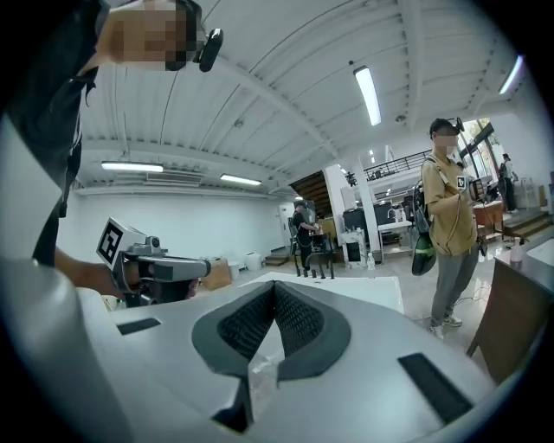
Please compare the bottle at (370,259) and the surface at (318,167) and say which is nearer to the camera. The nearer one is the bottle at (370,259).
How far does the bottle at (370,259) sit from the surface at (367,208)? Looks like 2.15 metres.
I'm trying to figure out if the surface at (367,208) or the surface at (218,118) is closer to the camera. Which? The surface at (218,118) is closest.
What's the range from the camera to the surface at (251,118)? It's roughly 1.69 metres from the lens.
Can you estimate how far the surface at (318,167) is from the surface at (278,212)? Looks like 2.67 metres.
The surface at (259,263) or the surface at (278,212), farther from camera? I'd go with the surface at (278,212).
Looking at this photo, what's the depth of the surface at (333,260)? It's 3.17 metres away.
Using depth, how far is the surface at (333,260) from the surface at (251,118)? Around 3.54 metres.
